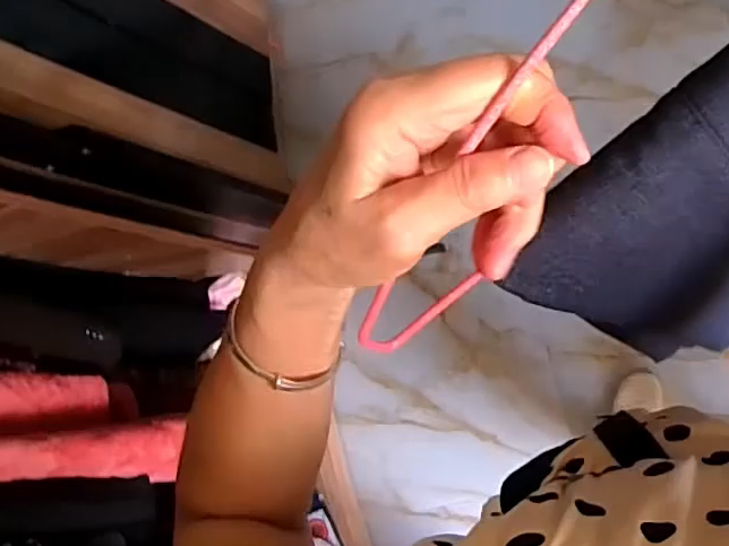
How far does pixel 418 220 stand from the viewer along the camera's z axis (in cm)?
24.3

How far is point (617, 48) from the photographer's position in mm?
1481

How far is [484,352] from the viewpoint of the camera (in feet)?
5.116

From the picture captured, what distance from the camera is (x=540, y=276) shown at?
1.115ft

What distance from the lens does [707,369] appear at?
4.010 ft

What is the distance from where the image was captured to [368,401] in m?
1.734

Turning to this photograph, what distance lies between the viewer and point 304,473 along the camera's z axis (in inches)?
14.51

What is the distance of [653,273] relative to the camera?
0.374 metres

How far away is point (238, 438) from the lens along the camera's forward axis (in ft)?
1.125

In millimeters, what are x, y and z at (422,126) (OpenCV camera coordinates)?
(19, -50, 238)
